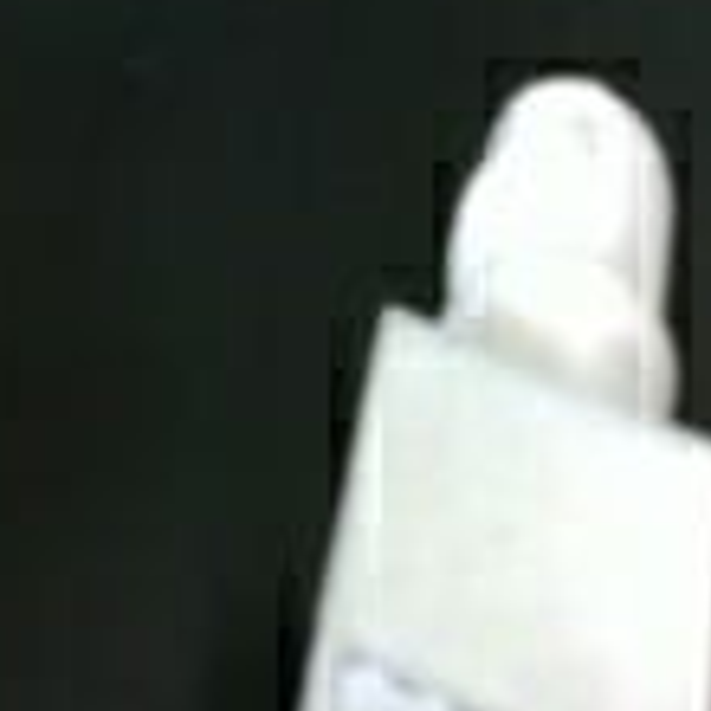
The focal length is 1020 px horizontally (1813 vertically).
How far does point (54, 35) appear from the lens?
0.467 ft

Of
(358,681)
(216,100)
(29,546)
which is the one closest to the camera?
(358,681)

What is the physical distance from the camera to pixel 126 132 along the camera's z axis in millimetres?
136

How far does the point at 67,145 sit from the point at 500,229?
0.07 metres

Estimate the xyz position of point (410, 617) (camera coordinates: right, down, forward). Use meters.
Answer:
(0.004, 0.010, 0.071)

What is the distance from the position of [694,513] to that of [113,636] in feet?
0.21

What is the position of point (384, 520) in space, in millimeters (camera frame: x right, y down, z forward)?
(2, 7, 74)

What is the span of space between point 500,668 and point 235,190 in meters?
0.07

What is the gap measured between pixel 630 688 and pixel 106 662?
0.206 ft

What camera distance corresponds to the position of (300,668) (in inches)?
4.38

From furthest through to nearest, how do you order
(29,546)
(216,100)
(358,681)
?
1. (216,100)
2. (29,546)
3. (358,681)

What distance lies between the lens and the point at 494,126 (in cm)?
13.7

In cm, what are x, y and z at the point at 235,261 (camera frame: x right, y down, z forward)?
(-1.5, -0.7, 12.9)

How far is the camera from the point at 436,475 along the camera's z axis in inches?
2.95

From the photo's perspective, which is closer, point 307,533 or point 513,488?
point 513,488

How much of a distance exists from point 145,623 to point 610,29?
3.08 inches

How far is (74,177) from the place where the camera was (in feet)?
0.44

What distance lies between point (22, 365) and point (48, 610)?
2.0 cm

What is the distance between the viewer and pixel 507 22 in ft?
0.47

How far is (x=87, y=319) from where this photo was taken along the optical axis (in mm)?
127

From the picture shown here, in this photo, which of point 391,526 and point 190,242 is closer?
point 391,526

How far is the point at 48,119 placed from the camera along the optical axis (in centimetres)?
13.7

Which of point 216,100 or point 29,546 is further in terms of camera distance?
point 216,100
